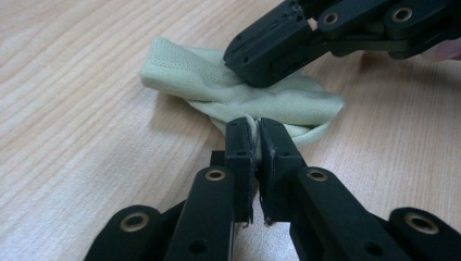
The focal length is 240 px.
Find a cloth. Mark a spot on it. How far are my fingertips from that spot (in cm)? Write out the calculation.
Where the fingertips would meet: at (251, 144), depth: about 11.2 cm
Cloth: at (185, 72), depth: about 9.2 cm
Ahead = object depth - fingertip depth = 9.2 - 11.2 = -2.0 cm
Right of the fingertips: about -2.8 cm
Down from the fingertips: about -2.9 cm
Straight-line distance = sqrt(ahead^2 + right^2 + down^2) = sqrt((-2.0)^2 + (-2.8)^2 + (-2.9)^2) = 4.5 cm
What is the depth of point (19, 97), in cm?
11.1
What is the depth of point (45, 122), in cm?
10.7
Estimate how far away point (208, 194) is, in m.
0.06
